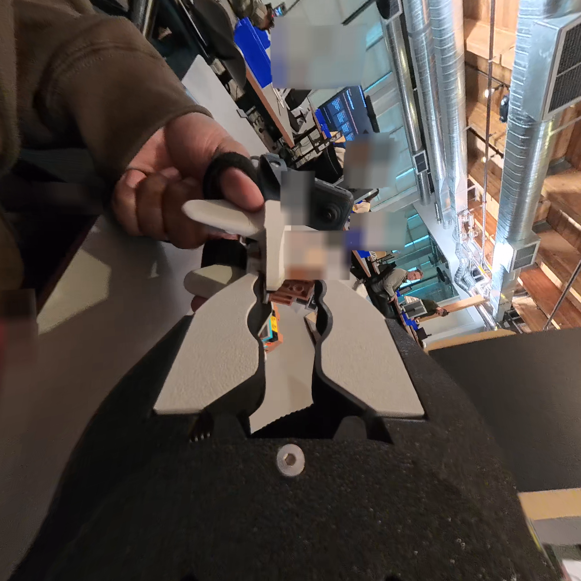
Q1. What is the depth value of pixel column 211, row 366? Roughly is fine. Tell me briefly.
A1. The camera is 3 inches from pixel column 211, row 366.

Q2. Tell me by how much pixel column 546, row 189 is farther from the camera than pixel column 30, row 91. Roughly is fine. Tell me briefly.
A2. Approximately 122 inches.

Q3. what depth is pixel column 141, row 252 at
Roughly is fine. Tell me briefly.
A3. Roughly 8 inches from the viewpoint.

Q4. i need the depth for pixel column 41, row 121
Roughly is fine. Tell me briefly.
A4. Somewhere near 6 inches.

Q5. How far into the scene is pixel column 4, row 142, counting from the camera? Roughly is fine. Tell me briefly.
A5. About 5 inches from the camera.

